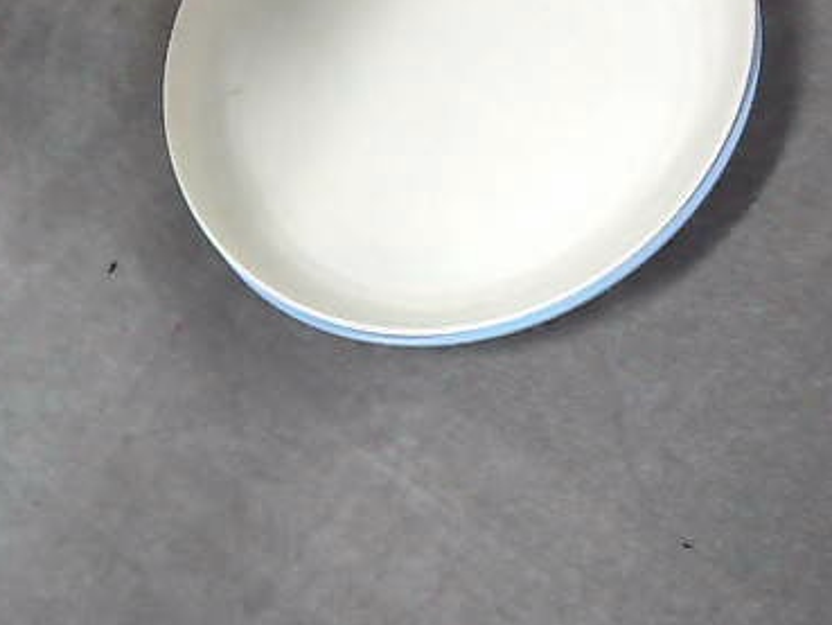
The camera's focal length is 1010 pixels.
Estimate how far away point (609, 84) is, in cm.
35.0
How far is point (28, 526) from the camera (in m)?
0.391
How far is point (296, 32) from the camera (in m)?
0.402
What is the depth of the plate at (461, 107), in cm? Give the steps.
Physical size ≈ 20.1 cm
Edge pixels: (165, 125), (745, 125)
Apparent size = 745 - 165 = 580 px
Distance = focal length · physical size / apparent size = 1010 · 20.1 / 580 = 35.0 cm
